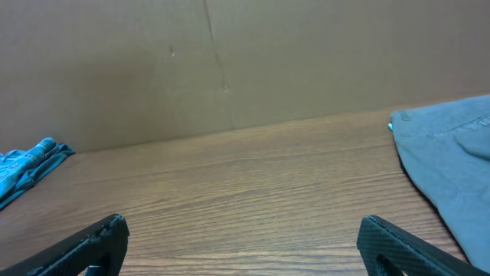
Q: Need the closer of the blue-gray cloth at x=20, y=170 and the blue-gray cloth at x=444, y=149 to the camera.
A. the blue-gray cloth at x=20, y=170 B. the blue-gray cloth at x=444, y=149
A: B.
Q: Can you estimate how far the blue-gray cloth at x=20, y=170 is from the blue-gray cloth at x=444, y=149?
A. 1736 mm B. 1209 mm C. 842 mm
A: C.
